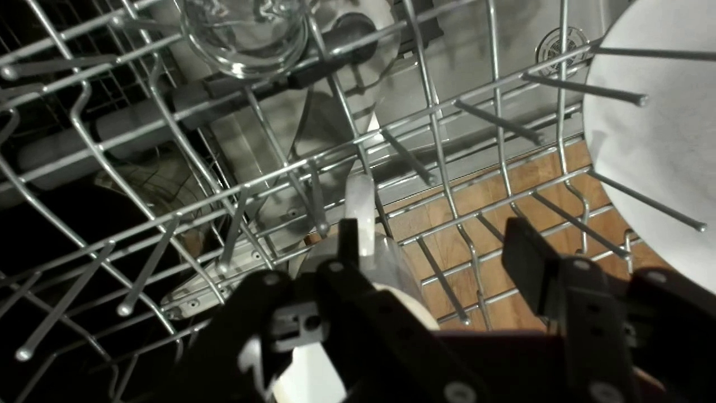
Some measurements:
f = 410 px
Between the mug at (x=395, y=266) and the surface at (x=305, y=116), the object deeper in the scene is the surface at (x=305, y=116).
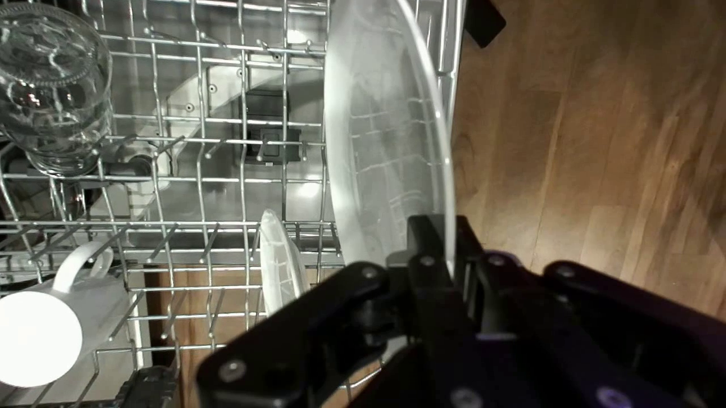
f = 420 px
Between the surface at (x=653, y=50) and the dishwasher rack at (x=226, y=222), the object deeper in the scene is the surface at (x=653, y=50).
